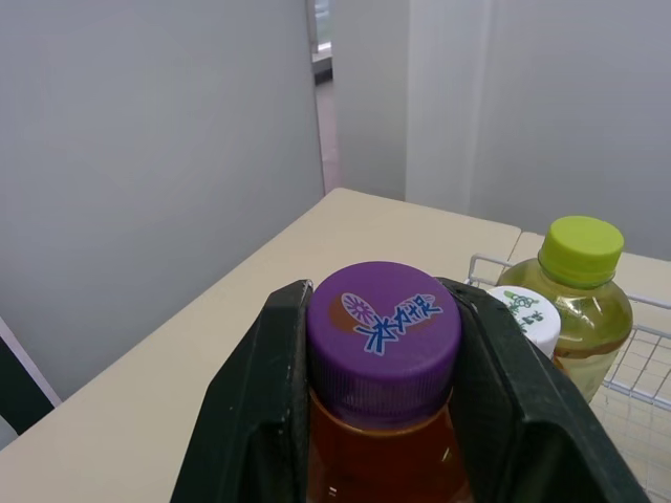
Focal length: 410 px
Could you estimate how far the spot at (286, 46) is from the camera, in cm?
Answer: Roughly 82.6cm
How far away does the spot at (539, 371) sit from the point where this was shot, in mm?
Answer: Roughly 63mm
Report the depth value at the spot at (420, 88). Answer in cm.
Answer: Roughly 84.8cm
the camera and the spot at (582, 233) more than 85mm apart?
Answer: Yes
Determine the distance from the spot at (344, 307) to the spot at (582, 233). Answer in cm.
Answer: Roughly 15.3cm
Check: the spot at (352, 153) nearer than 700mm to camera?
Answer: No
